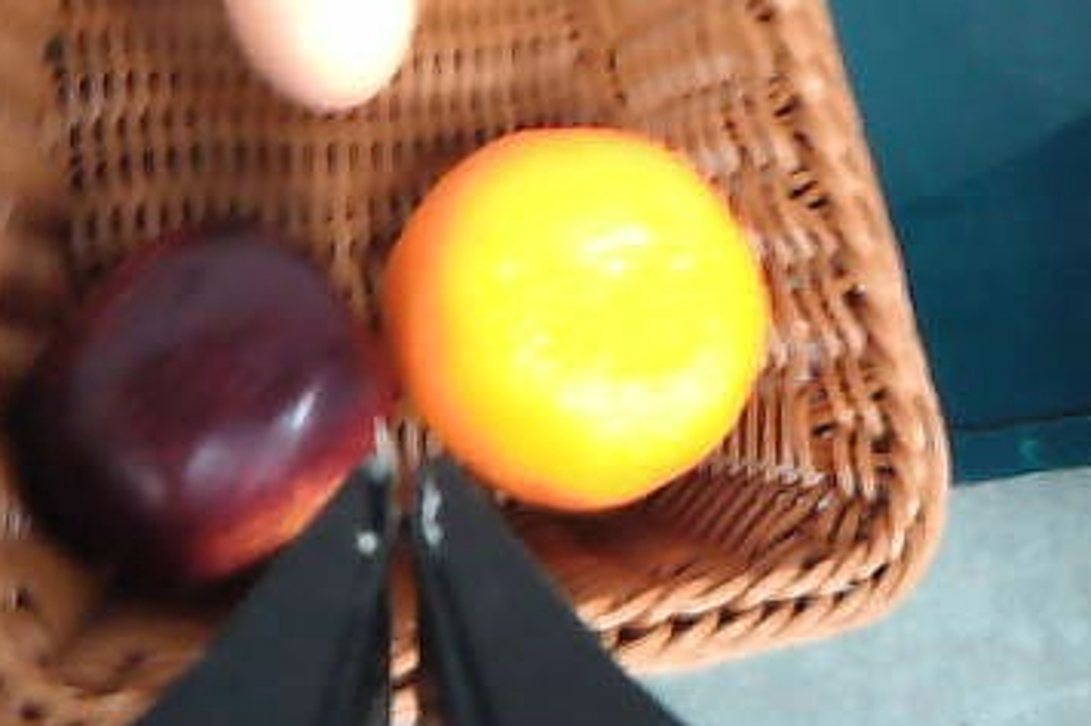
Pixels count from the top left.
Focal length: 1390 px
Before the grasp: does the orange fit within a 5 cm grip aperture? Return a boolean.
false
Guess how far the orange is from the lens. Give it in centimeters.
~26.4 cm
